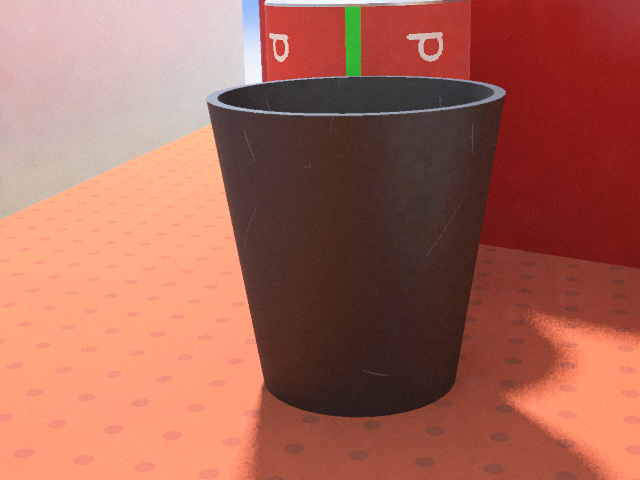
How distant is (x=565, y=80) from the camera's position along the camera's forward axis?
0.38m

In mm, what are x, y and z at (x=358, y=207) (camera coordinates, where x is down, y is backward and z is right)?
(-8, -238, 9)

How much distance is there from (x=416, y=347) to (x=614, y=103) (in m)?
0.16

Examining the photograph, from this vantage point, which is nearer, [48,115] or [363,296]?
[363,296]

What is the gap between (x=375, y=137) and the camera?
0.23m

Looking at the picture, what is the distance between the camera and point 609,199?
1.253ft

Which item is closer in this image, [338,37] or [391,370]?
[391,370]

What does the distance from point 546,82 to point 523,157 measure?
0.106ft

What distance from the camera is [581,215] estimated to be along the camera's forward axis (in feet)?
1.28

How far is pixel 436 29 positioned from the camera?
323 mm

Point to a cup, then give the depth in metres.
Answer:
(357, 230), 0.241 metres

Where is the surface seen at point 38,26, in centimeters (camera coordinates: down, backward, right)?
(-16.1, -73.2, -21.3)

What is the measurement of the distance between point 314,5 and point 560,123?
0.12 m

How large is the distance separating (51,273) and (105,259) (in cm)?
2.6

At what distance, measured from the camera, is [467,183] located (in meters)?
0.25

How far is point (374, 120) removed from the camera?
0.23m

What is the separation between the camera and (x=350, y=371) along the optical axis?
0.26 meters

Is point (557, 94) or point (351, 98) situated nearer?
point (351, 98)
